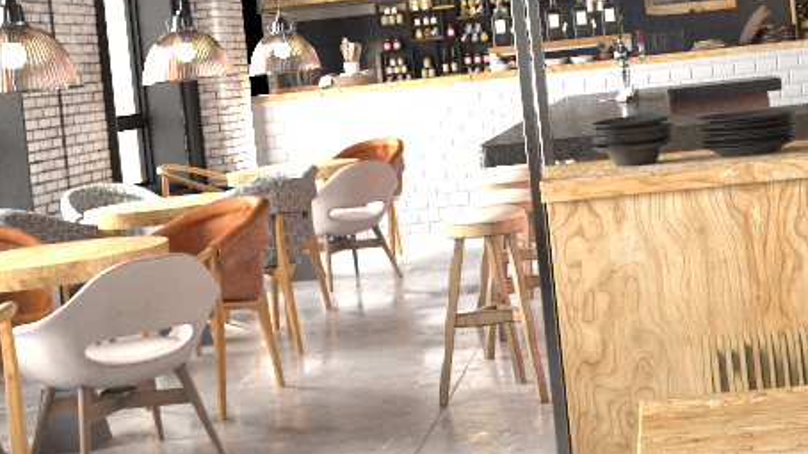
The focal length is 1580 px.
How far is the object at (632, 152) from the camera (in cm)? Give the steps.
Endpoints: (598, 148), (665, 143)
Physical size ≈ 21.0 cm
Size in the image = √((665 - 598)² + (148 - 143)²) = 67 px
Depth = focal length · physical size / size in the image = 1580 · 21.0 / 67 = 495.2 cm
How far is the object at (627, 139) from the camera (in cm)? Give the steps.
Endpoints: (594, 141), (671, 136)
Physical size ≈ 24.2 cm
Size in the image = √((671 - 594)² + (141 - 136)²) = 77 px
Depth = focal length · physical size / size in the image = 1580 · 24.2 / 77 = 496.6 cm
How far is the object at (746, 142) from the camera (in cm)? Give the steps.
Endpoints: (698, 139), (792, 141)
Physical size ≈ 29.0 cm
Size in the image = √((792 - 698)² + (141 - 139)²) = 94 px
Depth = focal length · physical size / size in the image = 1580 · 29.0 / 94 = 487.4 cm
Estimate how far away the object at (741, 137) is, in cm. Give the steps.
Endpoints: (698, 138), (794, 139)
Physical size ≈ 30.0 cm
Size in the image = √((794 - 698)² + (139 - 138)²) = 96 px
Depth = focal length · physical size / size in the image = 1580 · 30.0 / 96 = 493.8 cm
